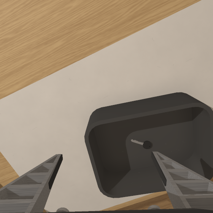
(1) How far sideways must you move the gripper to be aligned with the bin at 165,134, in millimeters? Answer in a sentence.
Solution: With respect to the gripper tips, the lateral displacement of the bin at 165,134 is 131 millimeters to the right.
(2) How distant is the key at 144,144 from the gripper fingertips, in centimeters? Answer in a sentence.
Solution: The gap between the jaw tips and the key at 144,144 is about 25.6 centimeters.
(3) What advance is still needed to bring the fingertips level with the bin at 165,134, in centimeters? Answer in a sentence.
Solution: The forward distance from the fingertips along the gripper's pointing direction to the bin at 165,134 is 21.5 centimeters.
